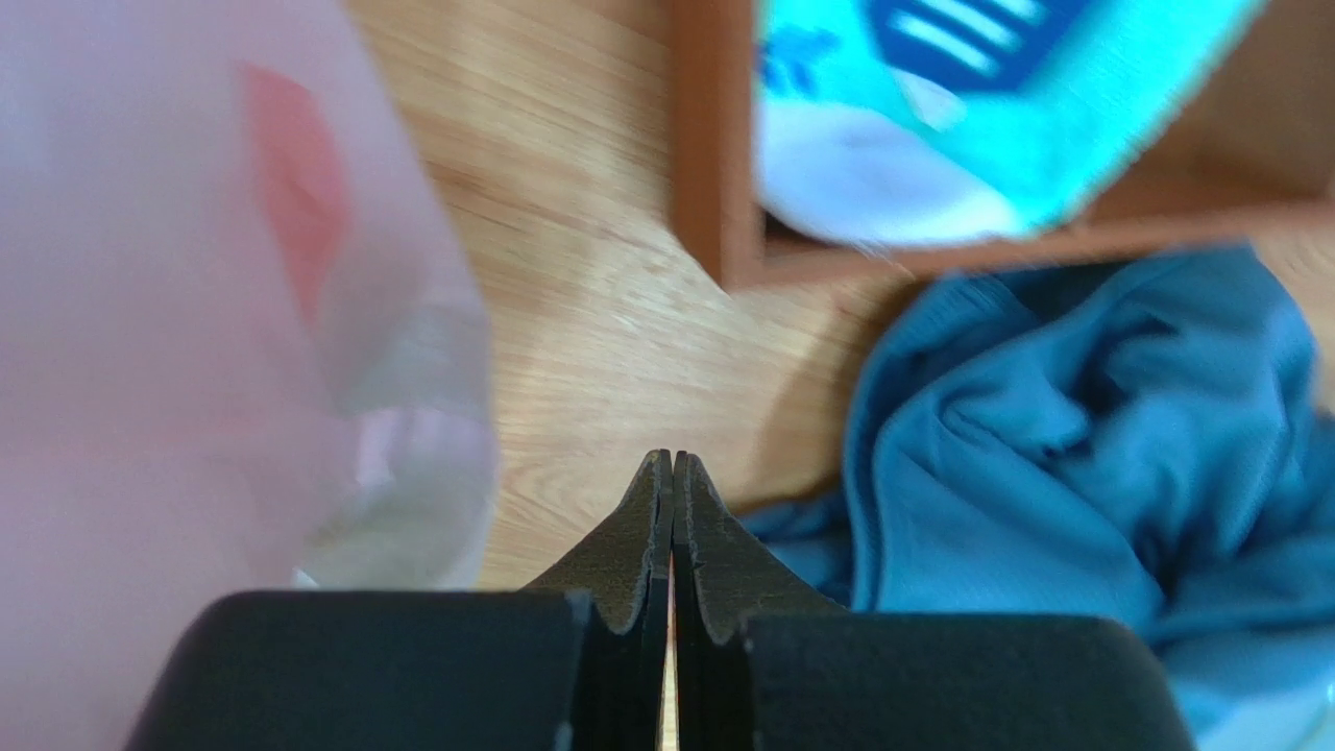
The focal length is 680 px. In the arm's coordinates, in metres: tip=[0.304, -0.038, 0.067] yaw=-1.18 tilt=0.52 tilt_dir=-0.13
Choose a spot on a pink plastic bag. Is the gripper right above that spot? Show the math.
Pink plastic bag: at (243, 321)
Where the gripper would land: (621, 365)
Gap right in the image ≈ -0.096 m
Gap up in the image ≈ 0.023 m
Image right, in the arm's axes = (cos(yaw), sin(yaw)) = (cos(-1.18), sin(-1.18)) = (0.381, -0.925)
Image up, in the arm's axes = (-sin(yaw), cos(yaw)) = (0.925, 0.381)
Move = gap right × image right + gap up × image up = -0.096 × (0.381, -0.925) + 0.023 × (0.925, 0.381) = (-0.015, 0.098) m
Target = tip + move = (0.304, -0.038) + (-0.015, 0.098) = (0.289, 0.060) m
Distance to move = √((-0.015)² + 0.098²) = 0.099 m
Lined up (within 0.02 m)? 0.099 ≥ 0.02, so no
